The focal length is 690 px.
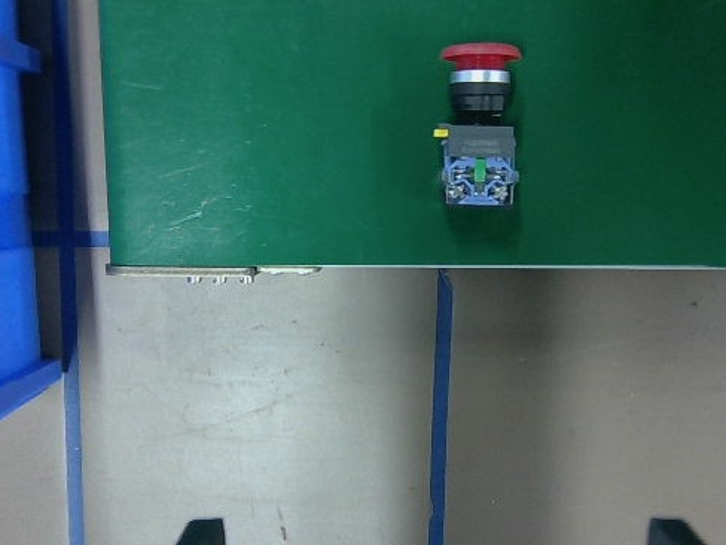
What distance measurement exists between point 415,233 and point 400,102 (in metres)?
0.069

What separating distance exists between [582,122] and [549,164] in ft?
0.090

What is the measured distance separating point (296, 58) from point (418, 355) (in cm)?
19.9

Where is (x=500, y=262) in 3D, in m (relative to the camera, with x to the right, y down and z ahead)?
(0.073, -0.005, 0.366)

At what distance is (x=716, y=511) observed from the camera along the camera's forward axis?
0.454 m

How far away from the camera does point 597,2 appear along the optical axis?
352mm

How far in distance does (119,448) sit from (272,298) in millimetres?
144

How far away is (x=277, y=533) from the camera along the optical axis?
1.522 feet

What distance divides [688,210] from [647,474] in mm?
191

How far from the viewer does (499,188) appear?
33.3 centimetres

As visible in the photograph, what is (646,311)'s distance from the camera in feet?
1.441

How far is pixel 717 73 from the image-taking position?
35.6 centimetres

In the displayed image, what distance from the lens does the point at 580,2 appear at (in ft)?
1.156

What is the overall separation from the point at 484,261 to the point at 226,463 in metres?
0.224

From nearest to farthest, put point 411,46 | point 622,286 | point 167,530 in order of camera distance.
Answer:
point 411,46 < point 622,286 < point 167,530

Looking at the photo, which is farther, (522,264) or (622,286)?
(622,286)

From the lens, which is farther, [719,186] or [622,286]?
[622,286]

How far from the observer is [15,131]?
0.420 m

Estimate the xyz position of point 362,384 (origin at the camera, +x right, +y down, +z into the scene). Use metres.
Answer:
(0.000, 0.074, 0.450)

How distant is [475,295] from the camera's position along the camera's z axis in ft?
1.446

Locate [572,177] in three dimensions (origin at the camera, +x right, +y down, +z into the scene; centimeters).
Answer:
(11.1, -5.0, 36.2)

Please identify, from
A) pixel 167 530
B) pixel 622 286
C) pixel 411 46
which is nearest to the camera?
pixel 411 46

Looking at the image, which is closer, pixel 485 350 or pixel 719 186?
pixel 719 186
